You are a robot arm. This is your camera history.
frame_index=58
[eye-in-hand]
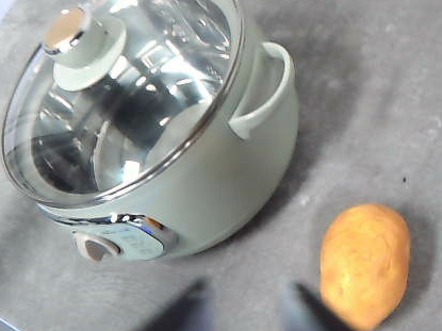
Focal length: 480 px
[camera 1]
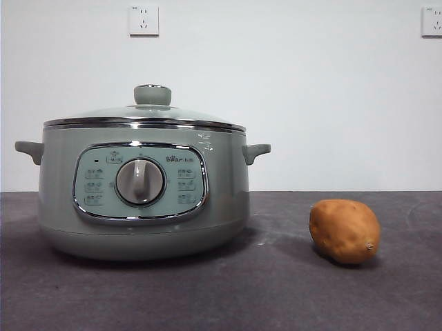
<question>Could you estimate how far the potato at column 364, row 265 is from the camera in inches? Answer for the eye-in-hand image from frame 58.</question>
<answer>12.2</answer>
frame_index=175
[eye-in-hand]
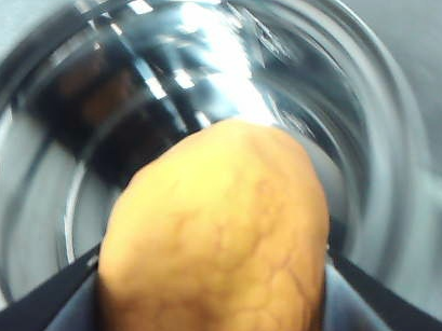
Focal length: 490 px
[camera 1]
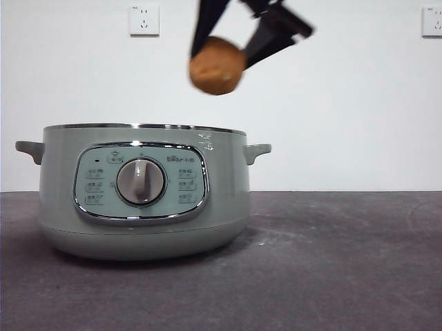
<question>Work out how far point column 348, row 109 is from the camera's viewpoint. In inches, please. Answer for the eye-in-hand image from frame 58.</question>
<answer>17.6</answer>
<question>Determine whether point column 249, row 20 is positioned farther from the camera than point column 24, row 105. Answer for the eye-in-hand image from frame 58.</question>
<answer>No.</answer>
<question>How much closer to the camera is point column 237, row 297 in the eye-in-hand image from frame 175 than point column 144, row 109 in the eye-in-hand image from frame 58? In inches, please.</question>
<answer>16.4</answer>
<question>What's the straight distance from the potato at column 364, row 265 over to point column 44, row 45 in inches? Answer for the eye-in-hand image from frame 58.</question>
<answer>11.1</answer>
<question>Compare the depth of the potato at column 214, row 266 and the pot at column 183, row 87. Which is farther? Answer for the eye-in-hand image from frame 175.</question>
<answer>pot</answer>
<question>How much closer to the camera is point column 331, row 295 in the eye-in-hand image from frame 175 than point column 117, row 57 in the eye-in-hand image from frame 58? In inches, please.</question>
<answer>10.2</answer>
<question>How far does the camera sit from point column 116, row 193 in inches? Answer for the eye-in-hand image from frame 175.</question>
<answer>13.6</answer>
